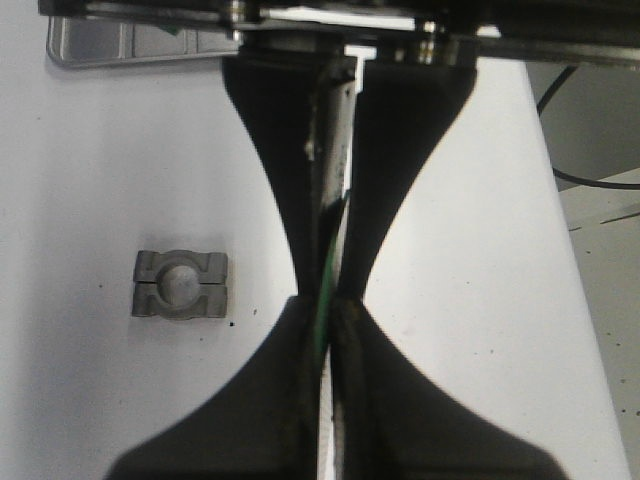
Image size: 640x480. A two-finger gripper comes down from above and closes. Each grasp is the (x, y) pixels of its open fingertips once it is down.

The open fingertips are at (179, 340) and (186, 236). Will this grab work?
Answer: Yes

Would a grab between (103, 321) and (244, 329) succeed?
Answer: No

